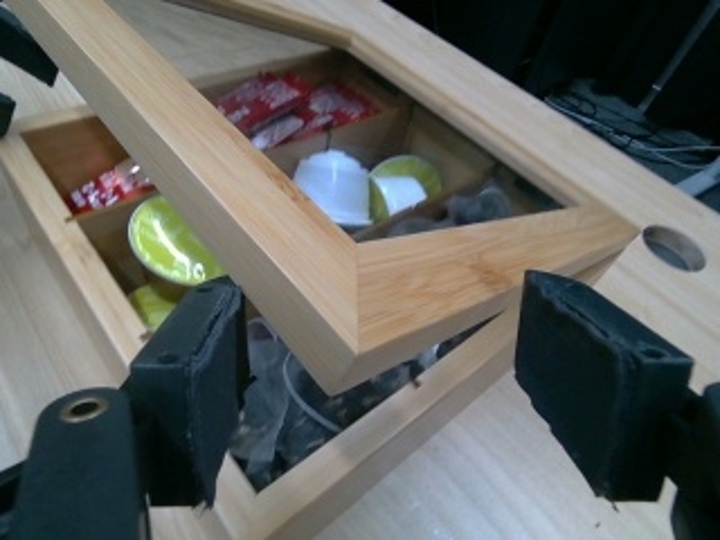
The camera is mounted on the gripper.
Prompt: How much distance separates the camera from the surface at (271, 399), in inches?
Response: It's about 6.8in away.

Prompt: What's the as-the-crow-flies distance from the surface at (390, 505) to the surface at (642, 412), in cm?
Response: That's roughly 17.7cm.

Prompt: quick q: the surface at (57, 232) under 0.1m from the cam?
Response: No.

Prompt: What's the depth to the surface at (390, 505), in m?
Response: The surface at (390, 505) sits about 0.221m away.

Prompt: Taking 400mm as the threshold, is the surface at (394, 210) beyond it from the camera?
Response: No.

